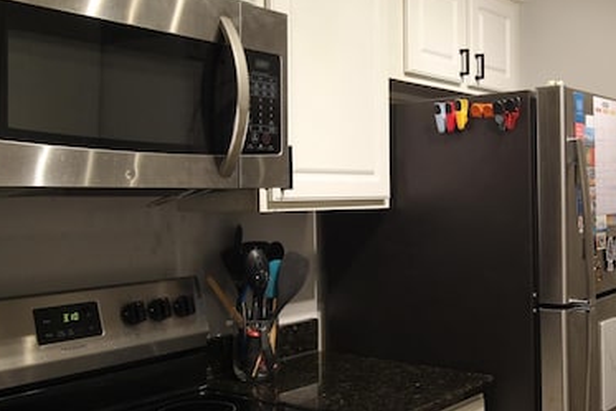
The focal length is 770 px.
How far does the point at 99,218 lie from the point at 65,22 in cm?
60

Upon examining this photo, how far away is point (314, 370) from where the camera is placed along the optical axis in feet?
7.13

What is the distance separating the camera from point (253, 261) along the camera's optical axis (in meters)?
2.01

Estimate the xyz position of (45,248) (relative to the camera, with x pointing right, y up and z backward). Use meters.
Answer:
(-0.58, -0.10, -1.77)

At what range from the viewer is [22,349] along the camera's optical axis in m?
1.63

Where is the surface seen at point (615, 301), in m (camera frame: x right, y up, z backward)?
(0.90, -0.28, -2.19)

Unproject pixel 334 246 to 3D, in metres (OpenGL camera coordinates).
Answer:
(0.09, -0.13, -2.43)

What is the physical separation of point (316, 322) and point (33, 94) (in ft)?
4.26

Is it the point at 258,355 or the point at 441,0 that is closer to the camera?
the point at 258,355

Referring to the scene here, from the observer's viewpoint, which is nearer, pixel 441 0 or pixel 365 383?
pixel 365 383

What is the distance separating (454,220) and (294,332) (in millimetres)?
602

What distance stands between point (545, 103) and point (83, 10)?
3.89ft

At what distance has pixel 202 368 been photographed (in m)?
1.94

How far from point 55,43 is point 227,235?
88cm

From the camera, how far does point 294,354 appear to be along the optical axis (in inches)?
92.3

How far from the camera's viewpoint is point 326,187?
1.97 metres

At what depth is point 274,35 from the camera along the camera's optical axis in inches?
69.1

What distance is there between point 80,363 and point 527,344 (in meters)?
1.12

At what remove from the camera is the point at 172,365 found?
6.16 ft

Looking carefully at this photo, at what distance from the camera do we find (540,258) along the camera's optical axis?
199 cm
